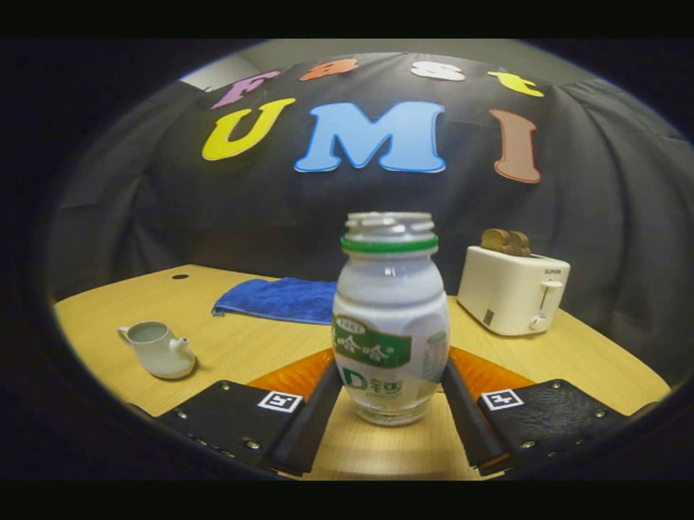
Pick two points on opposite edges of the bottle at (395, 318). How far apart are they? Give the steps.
Actual span ≈ 5.4 cm
Edge pixels: (333, 318), (448, 318)
Span in pixels = 448 - 333 = 115 px
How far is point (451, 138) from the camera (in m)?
0.456
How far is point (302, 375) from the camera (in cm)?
10.7
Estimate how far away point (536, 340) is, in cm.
32.8
